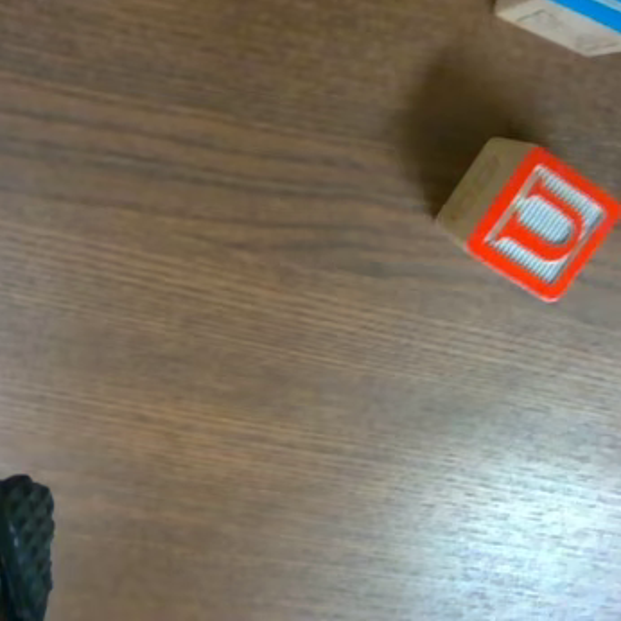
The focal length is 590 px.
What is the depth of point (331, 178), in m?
0.17
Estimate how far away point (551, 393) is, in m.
0.19
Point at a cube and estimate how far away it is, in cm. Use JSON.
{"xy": [602, 13], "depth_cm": 12.8}
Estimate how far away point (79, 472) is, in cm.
19.0
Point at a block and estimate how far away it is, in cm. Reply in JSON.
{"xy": [530, 218], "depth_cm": 14.2}
